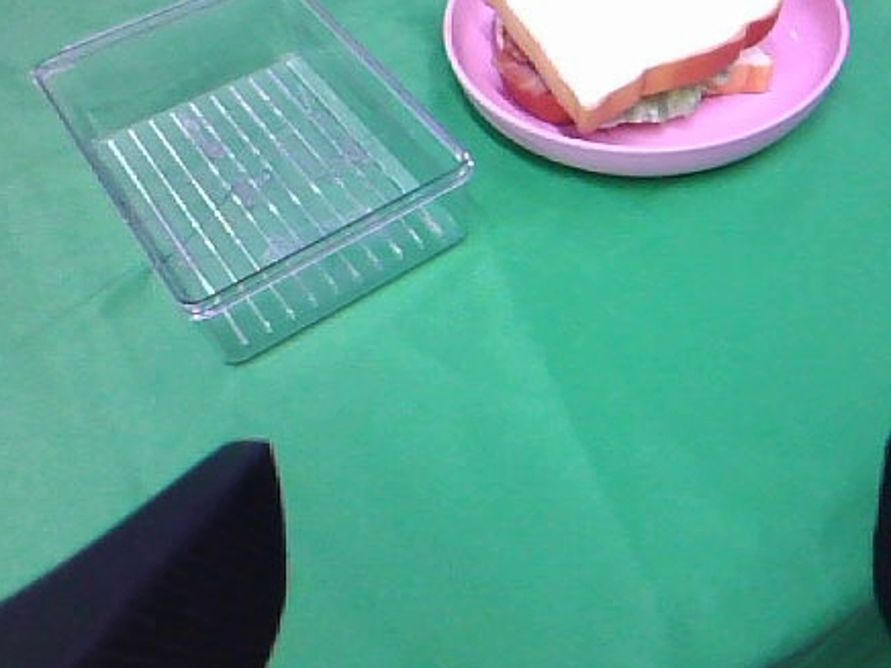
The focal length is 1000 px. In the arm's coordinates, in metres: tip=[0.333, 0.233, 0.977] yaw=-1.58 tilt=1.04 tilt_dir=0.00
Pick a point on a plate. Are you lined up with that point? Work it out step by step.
Plate: pixel (728, 127)
Spot straight below the gripper: below the image
Error right in the image ≈ 0.078 m
Error up in the image ≈ 0.311 m
Image right, in the arm's axes = (cos(yaw), sin(yaw)) = (cos(-1.58), sin(-1.58)) = (-0.009, -1.000)
Image up, in the arm's axes = (-sin(yaw), cos(yaw)) = (1.000, -0.009)
Move = error right × image right + error up × image up = 0.078 × (-0.009, -1.000) + 0.311 × (1.000, -0.009) = (0.310, -0.081) m
New position = tip + move = (0.333, 0.233) + (0.310, -0.081) = (0.643, 0.152) m
Distance to move = √(0.310² + (-0.081)²) = 0.320 m
Lined up (within 0.02 m)? 0.320 ≥ 0.02, so no
